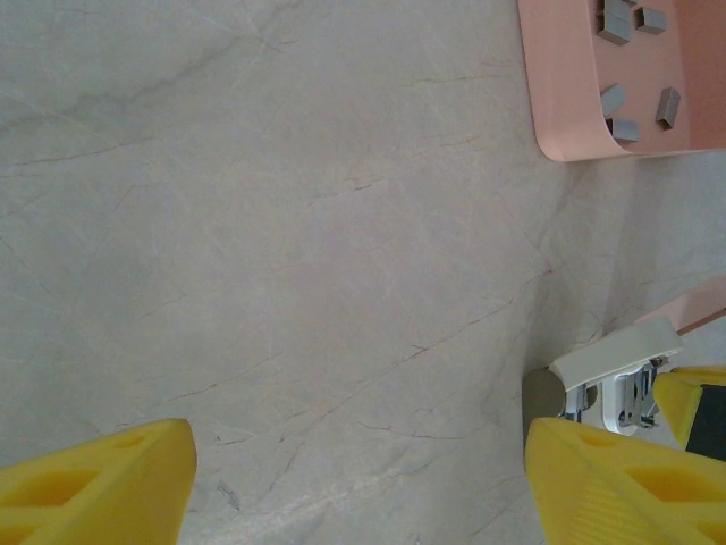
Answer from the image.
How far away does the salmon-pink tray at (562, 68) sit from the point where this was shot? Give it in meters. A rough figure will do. 0.22 metres.
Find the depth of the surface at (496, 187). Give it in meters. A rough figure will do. 0.23 metres.
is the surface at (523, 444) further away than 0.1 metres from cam Yes.
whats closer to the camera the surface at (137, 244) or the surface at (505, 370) The surface at (137, 244).
